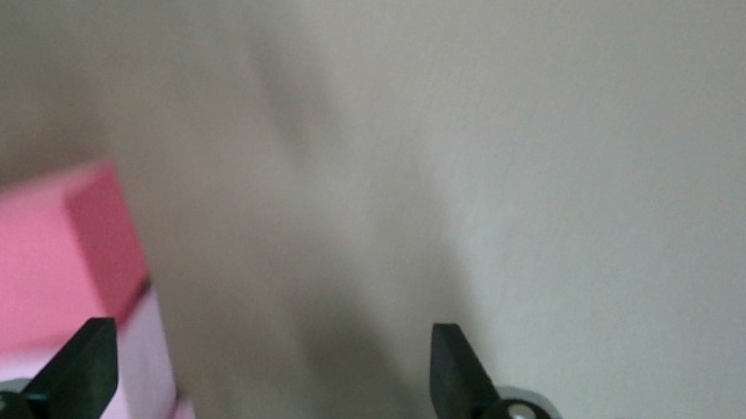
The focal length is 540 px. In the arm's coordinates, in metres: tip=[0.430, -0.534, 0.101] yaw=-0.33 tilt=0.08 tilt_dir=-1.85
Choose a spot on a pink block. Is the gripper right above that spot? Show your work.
Pink block: at (36, 266)
Spot straight below the gripper: (287, 235)
Error right in the picture ≈ -0.097 m
Error up in the picture ≈ 0.010 m (as if seen from straight overhead; perspective puts the point's pixel below the landing spot)
Picture right, in the arm's axes = (cos(yaw), sin(yaw)) = (cos(-0.33), sin(-0.33)) = (0.946, -0.324)
Picture up, in the arm's axes = (-sin(yaw), cos(yaw)) = (0.324, 0.946)
Move = error right × picture right + error up × picture up = -0.097 × (0.946, -0.324) + 0.010 × (0.324, 0.946) = (-0.089, 0.041) m
New position = tip + move = (0.430, -0.534) + (-0.089, 0.041) = (0.341, -0.493) m
Distance to move = √((-0.089)² + 0.041²) = 0.098 m
Lined up (within 0.02 m)? 0.098 ≥ 0.02, so no
